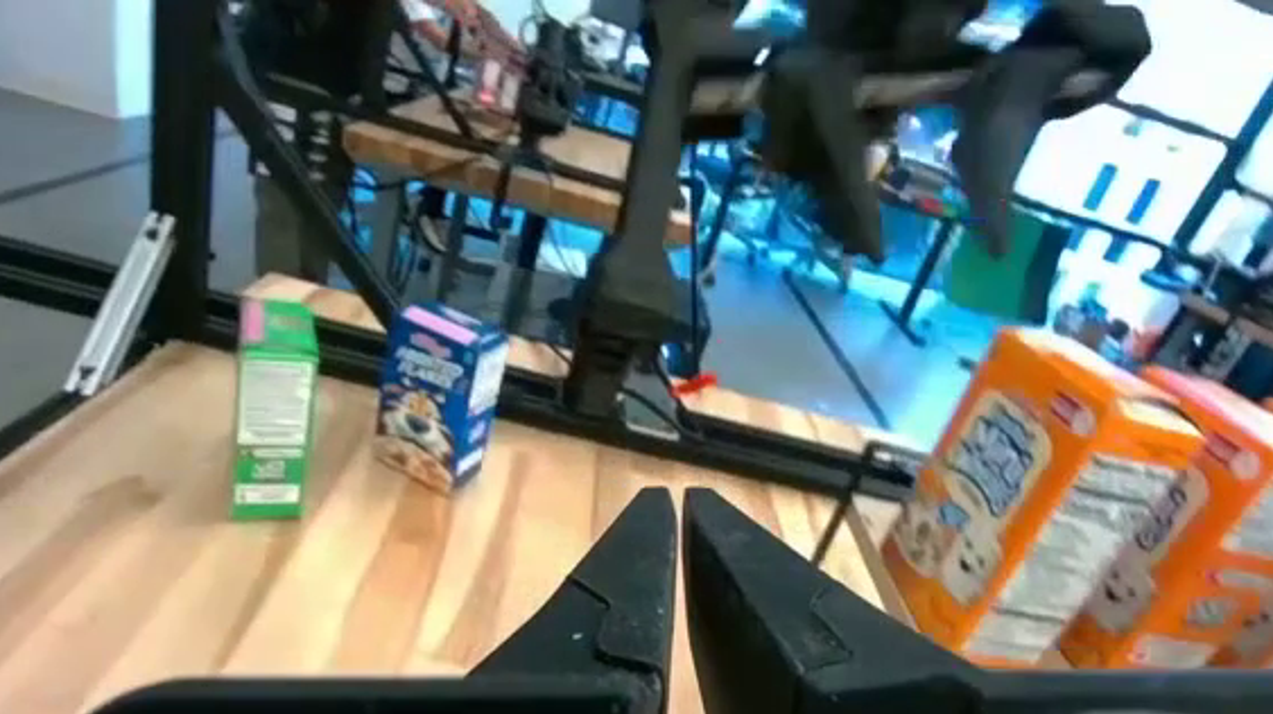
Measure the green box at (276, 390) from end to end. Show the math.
Actual size ≈ 13.6 cm
Edges: (271, 517), (280, 301)
Apparent size = sqrt((280 - 271)^2 + (517 - 301)^2) = 216 px
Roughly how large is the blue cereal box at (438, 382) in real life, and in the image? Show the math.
Actual size ≈ 12.9 cm
Edges: (416, 478), (456, 311)
Apparent size = sqrt((456 - 416)^2 + (478 - 311)^2) = 172 px
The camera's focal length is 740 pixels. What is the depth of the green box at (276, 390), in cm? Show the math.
Distance = focal length * actual size / apparent size = 740 * 13.6 / 216 = 46.6 cm
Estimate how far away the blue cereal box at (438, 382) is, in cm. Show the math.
Distance = focal length * actual size / apparent size = 740 * 12.9 / 172 = 55.5 cm
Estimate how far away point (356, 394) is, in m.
0.633
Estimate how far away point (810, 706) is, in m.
0.055
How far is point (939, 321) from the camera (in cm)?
460.3
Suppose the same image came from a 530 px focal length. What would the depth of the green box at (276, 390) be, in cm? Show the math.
Distance = focal length * actual size / apparent size = 530 * 13.6 / 216 = 33.4 cm
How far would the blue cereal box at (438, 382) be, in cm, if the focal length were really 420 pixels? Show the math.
Distance = focal length * actual size / apparent size = 420 * 12.9 / 172 = 31.5 cm
